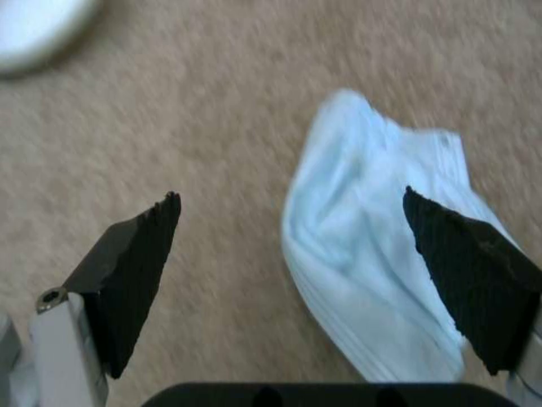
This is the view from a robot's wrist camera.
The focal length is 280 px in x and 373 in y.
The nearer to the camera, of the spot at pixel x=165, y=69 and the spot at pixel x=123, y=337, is the spot at pixel x=123, y=337.
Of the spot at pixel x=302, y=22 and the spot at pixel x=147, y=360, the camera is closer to the spot at pixel x=147, y=360.
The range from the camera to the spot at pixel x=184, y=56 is 19.9 cm.
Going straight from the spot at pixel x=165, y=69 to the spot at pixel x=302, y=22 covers 10.3 cm.
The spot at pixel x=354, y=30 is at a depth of 19.6 cm.
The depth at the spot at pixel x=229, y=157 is 16.5 cm.
